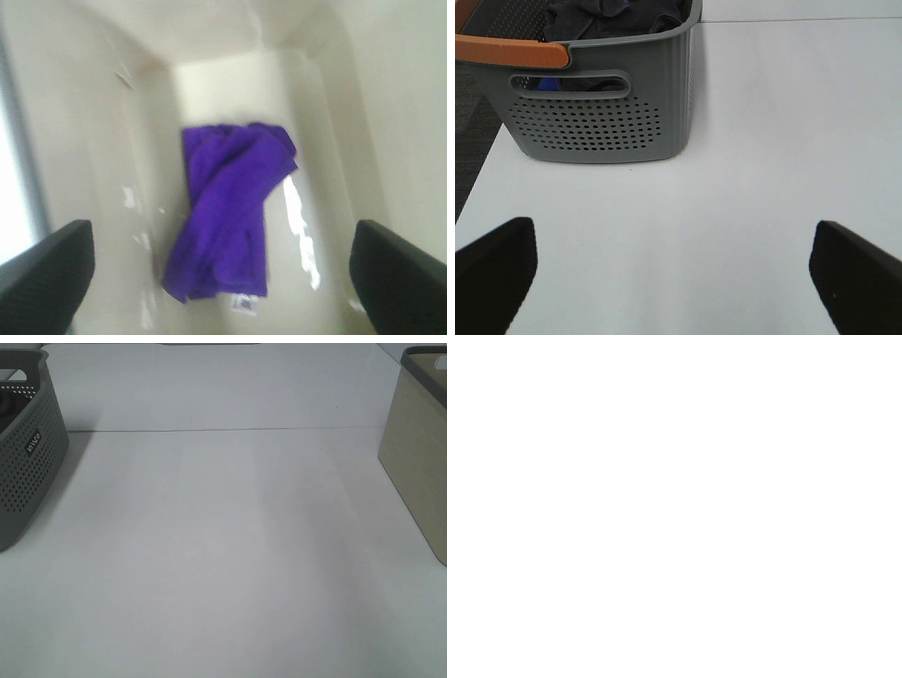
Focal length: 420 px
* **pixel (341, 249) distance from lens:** 0.338 metres.
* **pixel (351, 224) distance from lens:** 0.340 metres.
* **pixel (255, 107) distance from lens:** 0.342 metres.
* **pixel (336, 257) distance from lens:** 0.337 metres.
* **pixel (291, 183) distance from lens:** 0.340 metres.
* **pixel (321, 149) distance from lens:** 0.344 metres.
